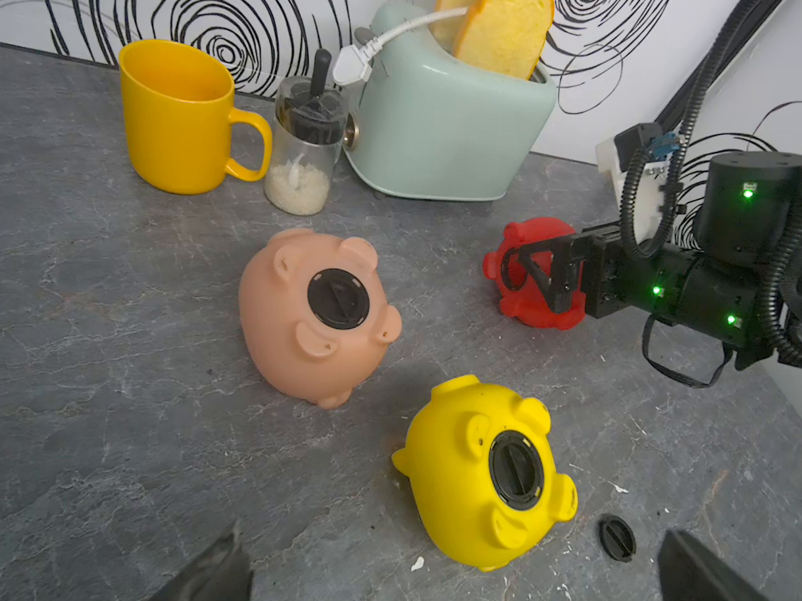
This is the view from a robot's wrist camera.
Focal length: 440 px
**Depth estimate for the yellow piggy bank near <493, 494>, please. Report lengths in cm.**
26.8

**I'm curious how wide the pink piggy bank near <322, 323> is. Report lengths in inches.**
4.3

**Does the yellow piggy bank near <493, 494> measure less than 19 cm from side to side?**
Yep.

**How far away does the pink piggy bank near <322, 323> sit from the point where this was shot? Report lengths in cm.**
28.8

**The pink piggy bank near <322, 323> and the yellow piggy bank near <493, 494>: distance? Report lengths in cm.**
14.7

